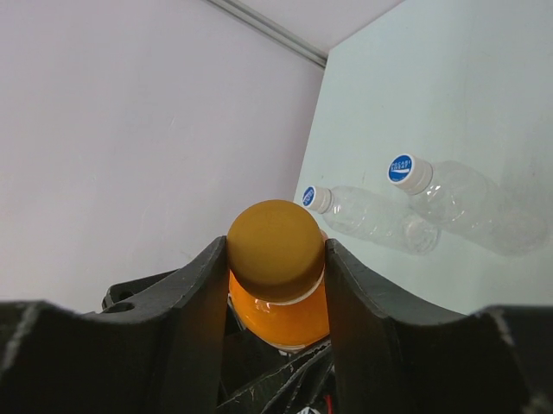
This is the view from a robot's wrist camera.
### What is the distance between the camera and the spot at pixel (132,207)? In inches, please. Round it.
About 29 in.

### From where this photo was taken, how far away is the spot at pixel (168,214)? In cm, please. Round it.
About 77 cm.

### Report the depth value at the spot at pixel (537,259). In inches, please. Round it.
About 14 in.

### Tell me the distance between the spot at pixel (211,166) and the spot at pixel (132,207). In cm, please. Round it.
About 20 cm.

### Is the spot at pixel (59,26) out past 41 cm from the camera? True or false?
True.

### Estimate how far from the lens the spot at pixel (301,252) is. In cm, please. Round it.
About 13 cm.

